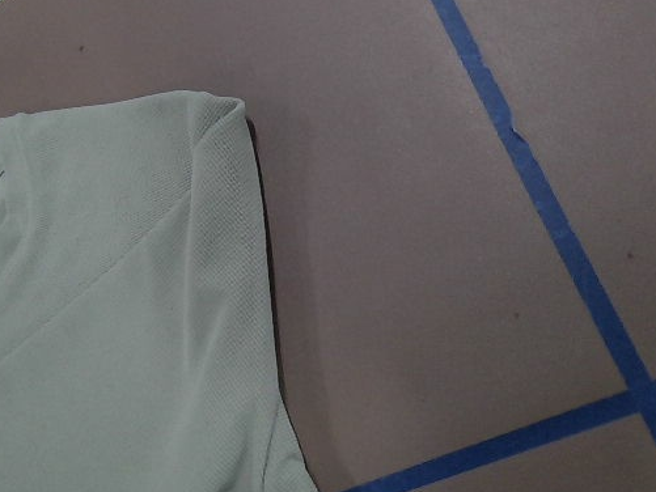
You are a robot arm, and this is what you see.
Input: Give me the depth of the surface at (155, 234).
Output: about 35.5 cm
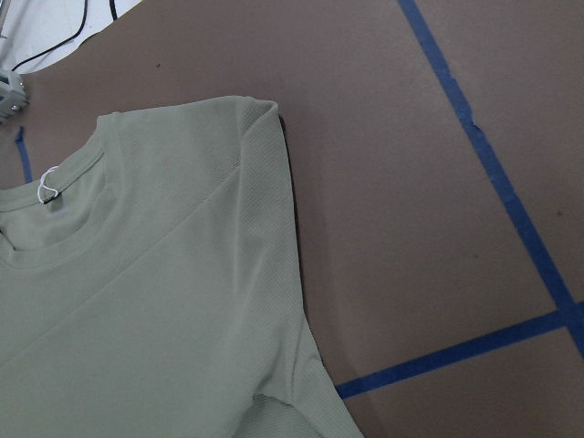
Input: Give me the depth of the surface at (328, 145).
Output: about 32.3 cm
